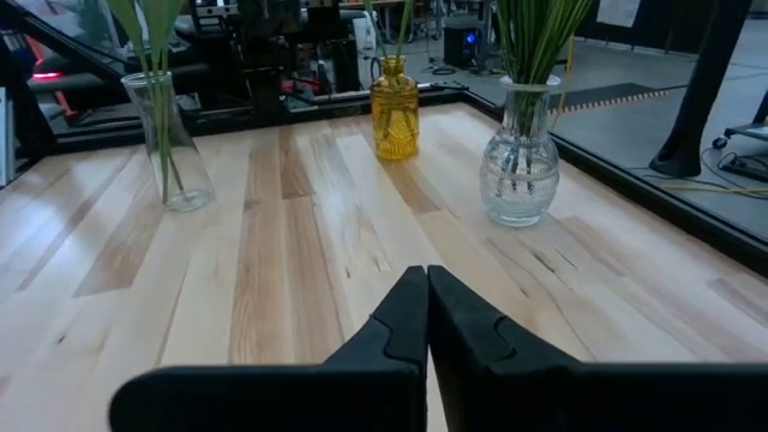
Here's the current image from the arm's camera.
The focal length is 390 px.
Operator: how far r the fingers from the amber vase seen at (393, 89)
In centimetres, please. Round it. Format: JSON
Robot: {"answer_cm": 44}
